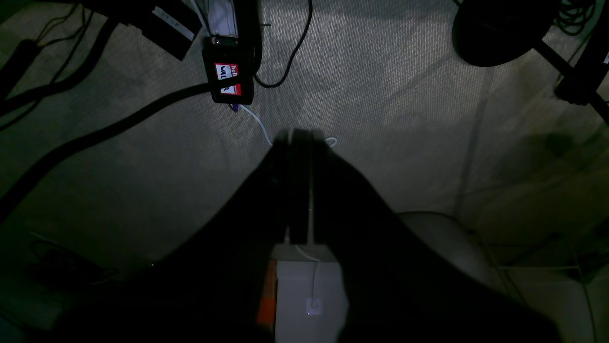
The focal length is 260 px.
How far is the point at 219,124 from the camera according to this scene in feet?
1.26

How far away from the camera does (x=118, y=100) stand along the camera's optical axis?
1.158 feet

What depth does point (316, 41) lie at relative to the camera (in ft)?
1.04

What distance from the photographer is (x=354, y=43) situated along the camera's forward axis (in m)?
0.32

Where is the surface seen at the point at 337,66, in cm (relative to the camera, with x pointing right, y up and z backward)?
(4.2, 13.7, -34.0)

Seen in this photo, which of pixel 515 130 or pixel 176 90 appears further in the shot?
pixel 515 130

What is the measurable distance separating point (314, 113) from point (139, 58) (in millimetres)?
233

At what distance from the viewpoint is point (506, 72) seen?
35.0 centimetres

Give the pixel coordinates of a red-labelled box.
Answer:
[225,70]

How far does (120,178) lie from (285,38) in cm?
37.3

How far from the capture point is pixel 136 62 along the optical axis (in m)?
0.32

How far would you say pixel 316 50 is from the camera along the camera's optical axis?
12.80 inches

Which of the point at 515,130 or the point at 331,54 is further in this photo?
the point at 515,130

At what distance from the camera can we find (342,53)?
32.8 centimetres

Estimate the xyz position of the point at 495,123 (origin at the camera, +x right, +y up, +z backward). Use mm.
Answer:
(299, 76, -408)

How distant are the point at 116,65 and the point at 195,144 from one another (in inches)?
5.44

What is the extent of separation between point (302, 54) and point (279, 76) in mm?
42
